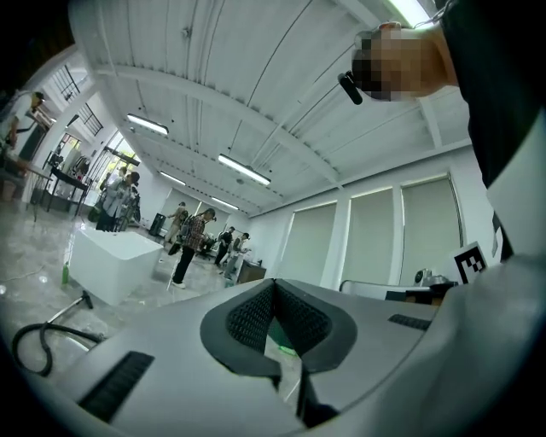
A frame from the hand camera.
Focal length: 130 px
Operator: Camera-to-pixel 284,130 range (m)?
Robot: Pixel 284,130 has a depth from the camera of 1.76 m.
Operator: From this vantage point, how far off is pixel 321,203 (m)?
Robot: From where the picture was taken, pixel 321,203 is about 2.88 m away.
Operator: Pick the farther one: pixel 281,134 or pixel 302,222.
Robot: In terms of distance to the camera, between pixel 281,134 and pixel 302,222 the larger belongs to pixel 302,222.
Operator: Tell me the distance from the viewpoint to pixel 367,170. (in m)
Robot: The picture puts pixel 367,170 at a depth of 1.76 m.
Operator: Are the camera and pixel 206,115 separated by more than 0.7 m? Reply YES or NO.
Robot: YES
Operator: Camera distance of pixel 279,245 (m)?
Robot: The camera is separated from pixel 279,245 by 3.59 m.
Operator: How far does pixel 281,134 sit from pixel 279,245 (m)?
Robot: Pixel 281,134 lies at a distance from pixel 279,245 of about 2.75 m.
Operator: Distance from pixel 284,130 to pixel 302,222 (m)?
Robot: As the crow flies, pixel 302,222 to pixel 284,130 is 2.24 m.
